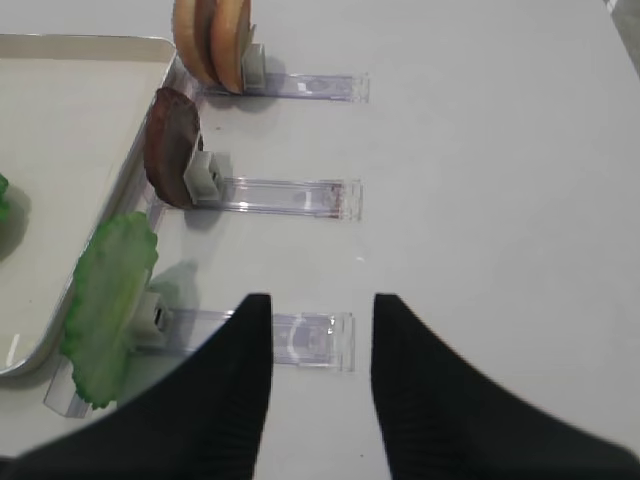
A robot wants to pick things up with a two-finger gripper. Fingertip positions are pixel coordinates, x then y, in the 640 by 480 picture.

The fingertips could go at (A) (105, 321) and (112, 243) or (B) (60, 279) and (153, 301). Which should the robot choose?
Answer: B

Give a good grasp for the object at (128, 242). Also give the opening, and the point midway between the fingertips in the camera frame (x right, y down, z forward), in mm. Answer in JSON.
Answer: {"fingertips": [[62, 285], [151, 287]], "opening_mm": 52, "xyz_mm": [-124, 36, 282]}

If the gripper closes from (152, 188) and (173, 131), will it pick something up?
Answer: No

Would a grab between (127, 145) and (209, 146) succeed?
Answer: Yes

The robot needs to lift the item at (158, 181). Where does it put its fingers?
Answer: [[136, 136], [206, 137]]

